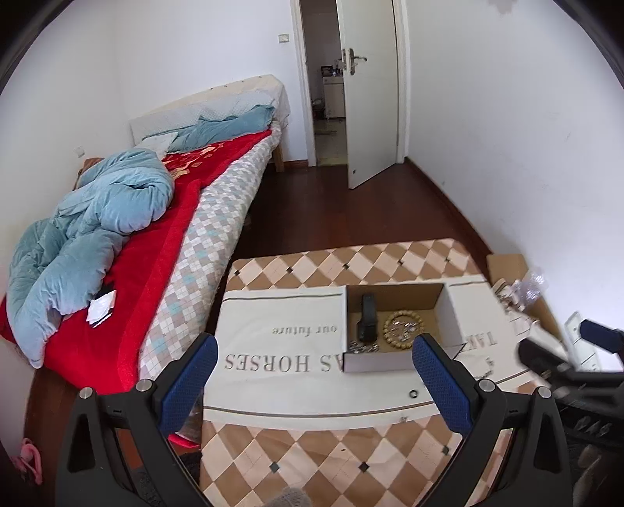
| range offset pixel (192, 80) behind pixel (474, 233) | 0.3m |
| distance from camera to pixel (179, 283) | 0.5m |
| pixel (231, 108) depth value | 1.6m |
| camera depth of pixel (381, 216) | 1.4m |
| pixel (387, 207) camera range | 1.5m |
